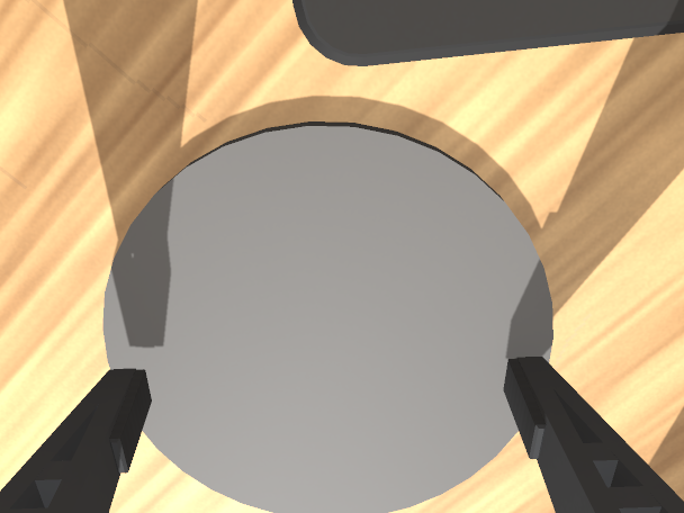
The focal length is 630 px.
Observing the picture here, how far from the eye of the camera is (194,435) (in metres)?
0.130

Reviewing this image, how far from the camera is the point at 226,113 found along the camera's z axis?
0.108m

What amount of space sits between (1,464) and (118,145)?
3.13 inches

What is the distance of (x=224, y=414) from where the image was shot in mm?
128

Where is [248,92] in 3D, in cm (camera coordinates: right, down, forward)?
(-1.6, -2.8, 10.7)

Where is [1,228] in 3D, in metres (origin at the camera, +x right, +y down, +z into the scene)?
(-0.063, -0.005, 0.117)

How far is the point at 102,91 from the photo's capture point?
0.107 meters

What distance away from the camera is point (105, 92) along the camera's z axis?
0.352ft

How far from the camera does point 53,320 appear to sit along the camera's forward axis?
12.4cm

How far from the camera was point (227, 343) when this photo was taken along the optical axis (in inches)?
4.77

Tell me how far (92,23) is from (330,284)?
0.059 metres

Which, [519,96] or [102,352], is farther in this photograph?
[102,352]

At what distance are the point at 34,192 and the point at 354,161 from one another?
0.059m

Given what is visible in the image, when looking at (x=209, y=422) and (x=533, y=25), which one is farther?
(x=209, y=422)

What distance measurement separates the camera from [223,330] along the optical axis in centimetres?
12.0
